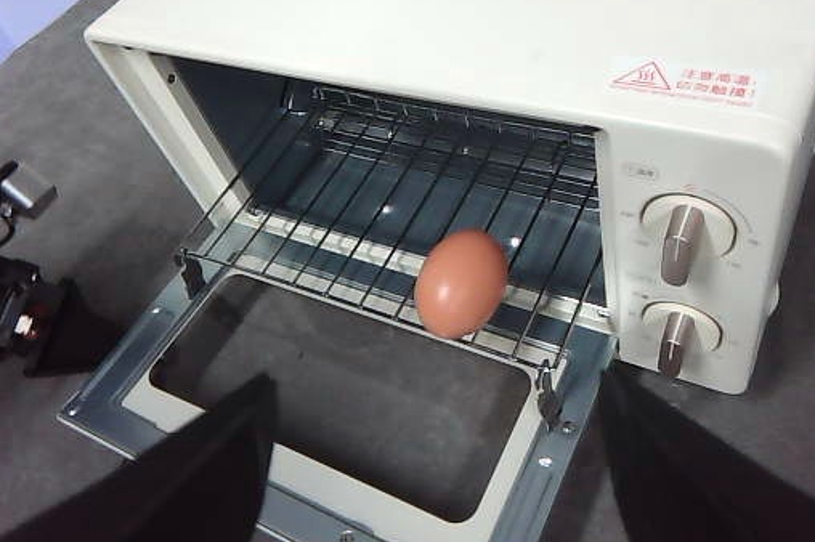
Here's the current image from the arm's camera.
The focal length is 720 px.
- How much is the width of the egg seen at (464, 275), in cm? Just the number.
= 4.5
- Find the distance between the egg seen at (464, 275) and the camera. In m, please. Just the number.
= 0.367
